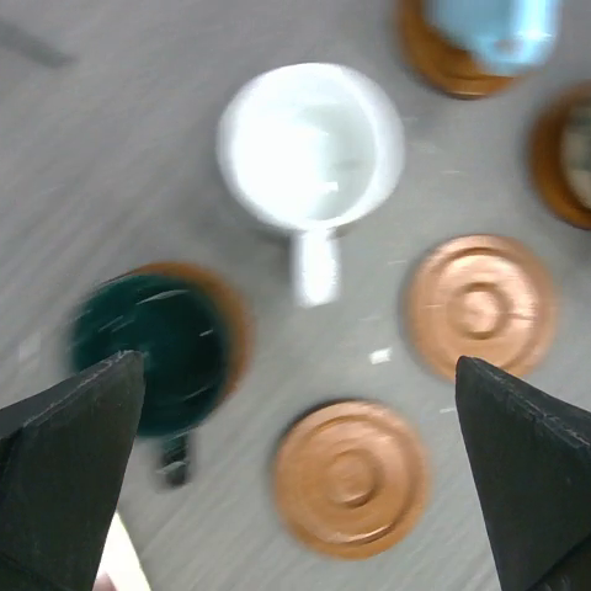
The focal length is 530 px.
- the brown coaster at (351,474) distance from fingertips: 247 millimetres
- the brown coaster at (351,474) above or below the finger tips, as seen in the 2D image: below
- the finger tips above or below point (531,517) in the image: above
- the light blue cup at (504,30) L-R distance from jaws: right 116 millimetres
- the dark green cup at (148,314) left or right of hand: left
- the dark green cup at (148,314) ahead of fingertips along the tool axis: 117 millimetres
